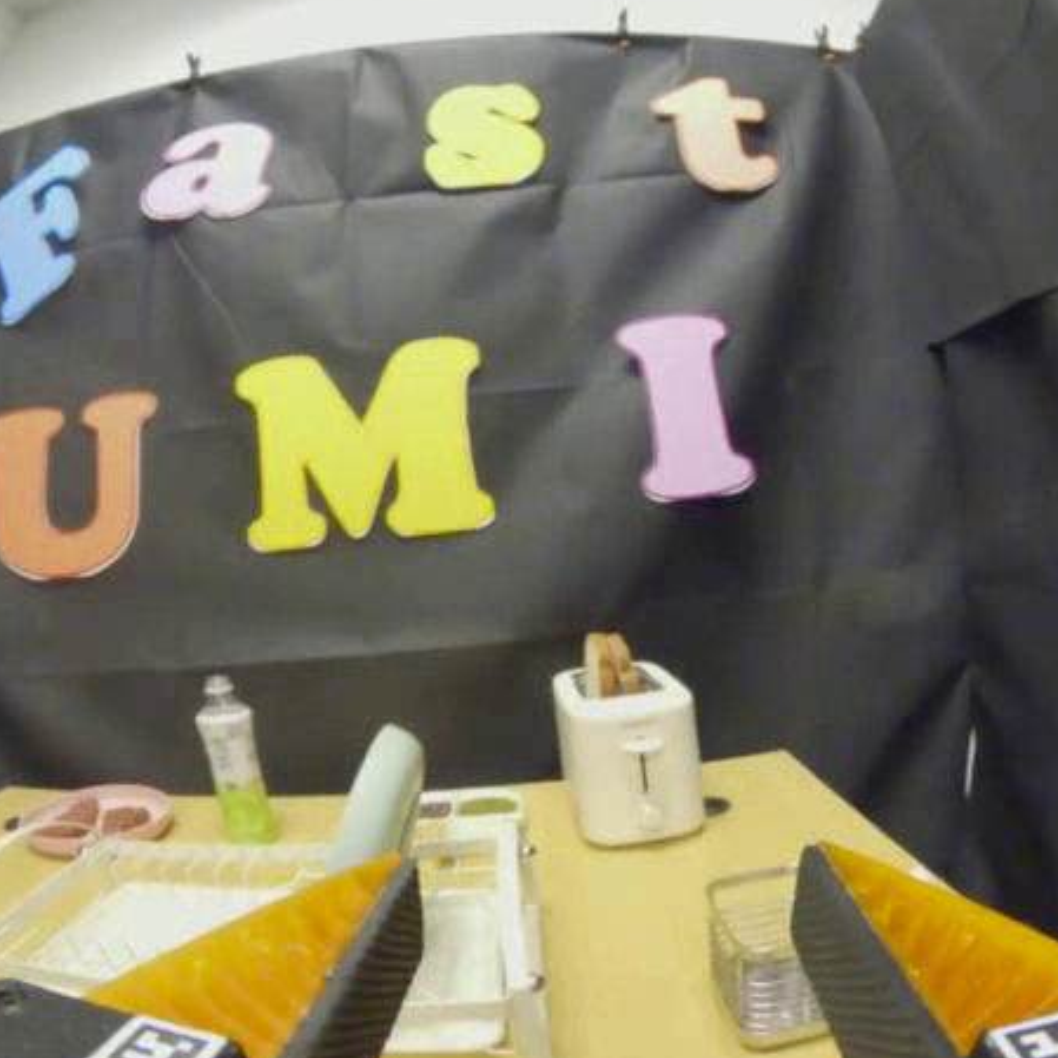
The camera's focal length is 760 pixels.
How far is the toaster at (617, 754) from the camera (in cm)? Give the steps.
Real size ≈ 12.5 cm
Edges: (562, 761), (695, 745)
Size in pixels = √((695 − 562)² + (761 − 745)²) = 134 px
Distance from the camera = focal length × real size ÷ size in pixels = 760 × 12.5 ÷ 134 = 70.9 cm
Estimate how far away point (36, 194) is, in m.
0.88
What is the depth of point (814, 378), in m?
1.09
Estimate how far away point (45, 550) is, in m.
0.90
